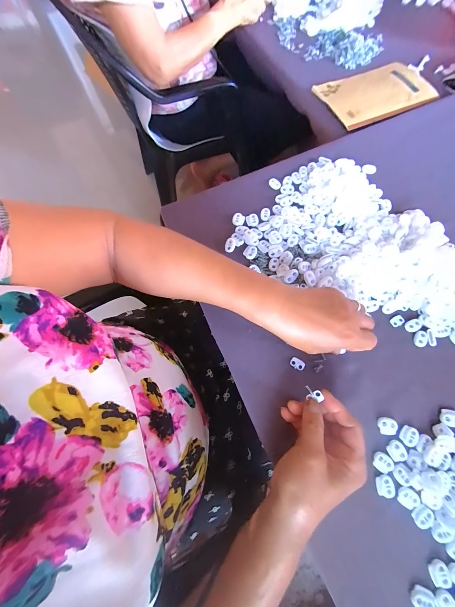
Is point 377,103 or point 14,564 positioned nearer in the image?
point 14,564

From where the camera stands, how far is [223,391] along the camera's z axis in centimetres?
41.1

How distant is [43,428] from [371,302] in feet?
1.276

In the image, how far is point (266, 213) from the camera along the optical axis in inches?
15.84

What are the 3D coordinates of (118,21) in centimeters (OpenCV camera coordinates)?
(-20.0, -51.9, 45.2)

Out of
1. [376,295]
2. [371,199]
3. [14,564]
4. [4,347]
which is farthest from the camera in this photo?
[371,199]

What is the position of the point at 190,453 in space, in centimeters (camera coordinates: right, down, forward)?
(-4.3, 17.6, 28.7)

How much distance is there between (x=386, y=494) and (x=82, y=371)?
34.7 centimetres

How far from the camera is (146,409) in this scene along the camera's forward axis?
0.262 meters

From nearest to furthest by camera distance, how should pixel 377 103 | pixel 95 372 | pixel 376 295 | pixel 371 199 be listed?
pixel 95 372, pixel 376 295, pixel 371 199, pixel 377 103

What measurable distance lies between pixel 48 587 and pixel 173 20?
896 millimetres

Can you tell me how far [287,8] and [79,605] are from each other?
1.087 metres

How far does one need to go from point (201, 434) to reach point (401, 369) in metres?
0.280

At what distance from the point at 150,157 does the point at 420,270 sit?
2.762ft

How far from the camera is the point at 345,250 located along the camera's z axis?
0.362 m

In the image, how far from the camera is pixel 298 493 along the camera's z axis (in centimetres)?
22.6

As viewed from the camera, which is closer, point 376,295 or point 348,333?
point 348,333

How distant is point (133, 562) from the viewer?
0.160m

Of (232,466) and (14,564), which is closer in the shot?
(14,564)

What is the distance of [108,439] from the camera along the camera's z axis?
18.9cm

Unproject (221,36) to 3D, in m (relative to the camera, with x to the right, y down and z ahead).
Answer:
(-0.014, -0.630, 0.579)

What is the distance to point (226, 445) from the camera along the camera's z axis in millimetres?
382

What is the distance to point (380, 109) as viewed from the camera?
0.488m
